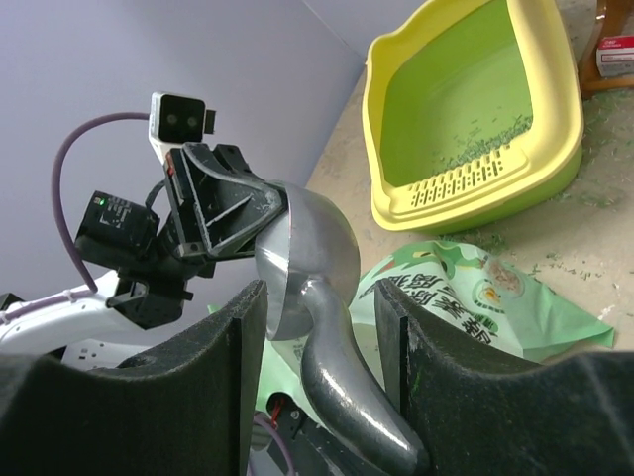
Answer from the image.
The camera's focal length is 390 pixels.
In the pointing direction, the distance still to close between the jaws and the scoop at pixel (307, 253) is 5 centimeters.
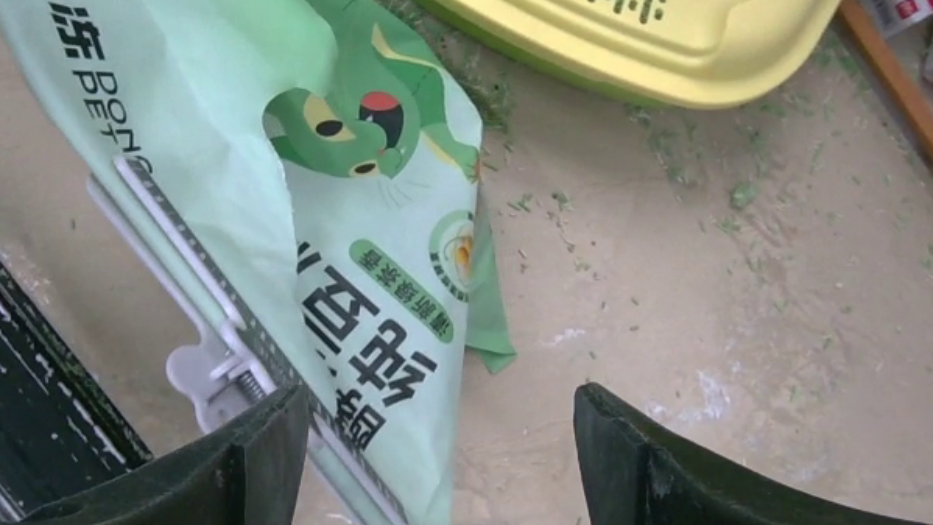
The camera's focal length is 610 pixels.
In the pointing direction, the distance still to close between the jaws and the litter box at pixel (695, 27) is 21 centimeters.
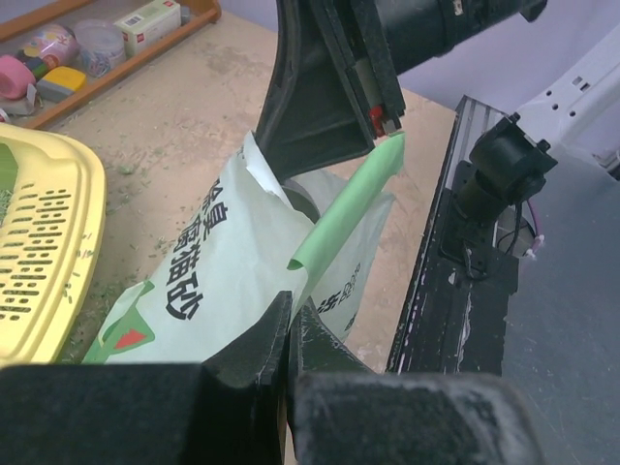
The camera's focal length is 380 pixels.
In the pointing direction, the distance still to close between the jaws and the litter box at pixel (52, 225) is 13 centimeters.
